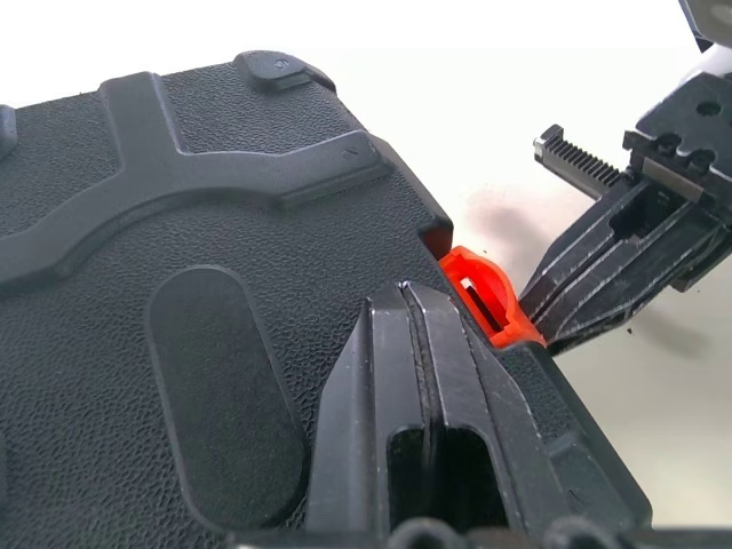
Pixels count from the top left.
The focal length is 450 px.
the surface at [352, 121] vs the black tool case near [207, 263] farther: The surface at [352, 121].
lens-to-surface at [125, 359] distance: 9.7 centimetres.
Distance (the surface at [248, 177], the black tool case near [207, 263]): 2.7 centimetres.
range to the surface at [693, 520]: 12.9 centimetres.
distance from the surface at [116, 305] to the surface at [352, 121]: 8.9 centimetres.
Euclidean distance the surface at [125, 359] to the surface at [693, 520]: 15.9 centimetres.
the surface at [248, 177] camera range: 12.2 centimetres.
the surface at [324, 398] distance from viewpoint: 6.7 centimetres.
